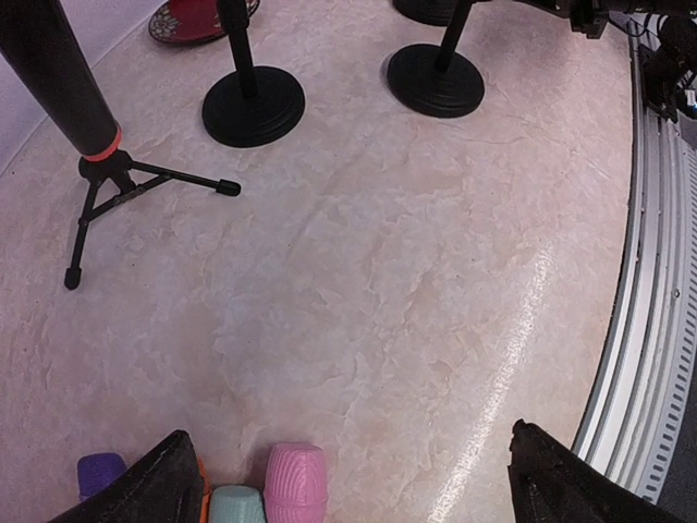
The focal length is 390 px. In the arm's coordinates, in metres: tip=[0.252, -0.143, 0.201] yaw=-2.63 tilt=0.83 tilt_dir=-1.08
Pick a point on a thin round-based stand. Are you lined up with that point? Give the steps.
Thin round-based stand: at (431, 78)
Spot straight below the gripper: (348, 423)
Offset right in the picture ~ 0.097 m
Offset up in the picture ~ 0.336 m
Picture right, in the arm's axes = (cos(yaw), sin(yaw)) = (cos(-2.63), sin(-2.63)) = (-0.872, -0.490)
Picture up, in the arm's axes = (-sin(yaw), cos(yaw)) = (0.490, -0.872)
Move = offset right * picture right + offset up * picture up = 0.097 * (-0.872, -0.490) + 0.336 * (0.490, -0.872) = (0.080, -0.341) m
Goal = tip + move = (0.252, -0.143) + (0.080, -0.341) = (0.332, -0.484) m
Length of the move = sqrt(0.080**2 + (-0.341)**2) = 0.350 m
Lined up (within 0.02 m)? 0.350 >= 0.02, so no
